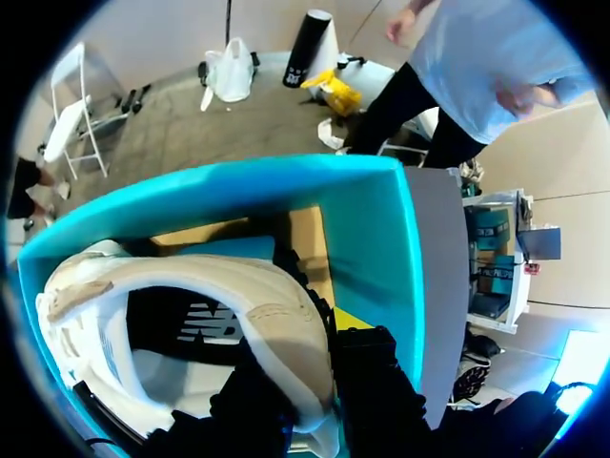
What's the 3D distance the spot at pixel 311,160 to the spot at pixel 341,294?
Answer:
about 16.2 cm
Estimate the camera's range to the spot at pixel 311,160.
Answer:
about 8.9 cm
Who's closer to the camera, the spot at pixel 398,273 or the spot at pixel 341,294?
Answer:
the spot at pixel 398,273
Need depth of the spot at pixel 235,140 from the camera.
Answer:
about 91.5 cm
